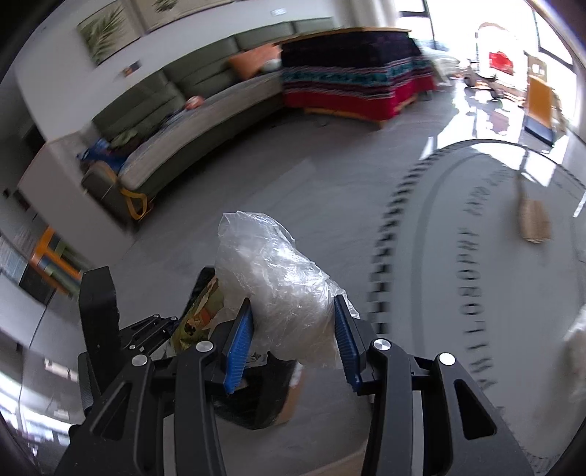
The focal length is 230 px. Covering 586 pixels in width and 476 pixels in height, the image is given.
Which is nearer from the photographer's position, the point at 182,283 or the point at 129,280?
the point at 182,283

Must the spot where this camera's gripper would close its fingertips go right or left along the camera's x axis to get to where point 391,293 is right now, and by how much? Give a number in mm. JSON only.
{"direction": "right", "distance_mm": 106}

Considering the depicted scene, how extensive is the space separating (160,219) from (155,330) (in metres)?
1.41

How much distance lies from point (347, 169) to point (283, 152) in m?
0.48

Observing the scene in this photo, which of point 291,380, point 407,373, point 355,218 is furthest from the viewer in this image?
point 355,218

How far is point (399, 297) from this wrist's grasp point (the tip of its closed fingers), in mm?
148

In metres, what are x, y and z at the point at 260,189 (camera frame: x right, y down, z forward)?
(-0.176, -0.312, 1.158)

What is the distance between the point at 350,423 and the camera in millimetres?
455

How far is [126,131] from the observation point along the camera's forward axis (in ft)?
3.98

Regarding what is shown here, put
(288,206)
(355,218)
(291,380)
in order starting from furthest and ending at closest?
1. (288,206)
2. (355,218)
3. (291,380)

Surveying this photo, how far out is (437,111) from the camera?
1264mm

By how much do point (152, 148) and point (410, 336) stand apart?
4.994ft

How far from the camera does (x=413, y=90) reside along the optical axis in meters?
1.20

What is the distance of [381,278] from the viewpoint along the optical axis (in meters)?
0.24

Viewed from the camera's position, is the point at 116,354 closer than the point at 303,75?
Yes

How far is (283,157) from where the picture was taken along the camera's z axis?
1.29 m

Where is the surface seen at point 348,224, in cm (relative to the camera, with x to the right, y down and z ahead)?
(21.2, -9.3, 85.4)

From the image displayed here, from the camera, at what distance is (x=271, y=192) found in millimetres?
1112

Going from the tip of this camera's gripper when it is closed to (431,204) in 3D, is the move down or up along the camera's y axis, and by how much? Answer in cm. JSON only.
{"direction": "up", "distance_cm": 10.0}

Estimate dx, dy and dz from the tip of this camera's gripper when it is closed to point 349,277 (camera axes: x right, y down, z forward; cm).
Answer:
(18.3, 5.9, 59.1)

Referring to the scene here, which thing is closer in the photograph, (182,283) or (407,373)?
(407,373)

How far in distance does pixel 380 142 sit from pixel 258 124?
113.2 cm

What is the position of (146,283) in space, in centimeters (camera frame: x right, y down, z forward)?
(-78.2, 19.0, 100.3)

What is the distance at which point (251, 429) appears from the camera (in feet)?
1.11

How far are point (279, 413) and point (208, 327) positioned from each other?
0.40 metres

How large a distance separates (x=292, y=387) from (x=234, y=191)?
1057 mm

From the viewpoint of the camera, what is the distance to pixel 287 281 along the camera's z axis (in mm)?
114
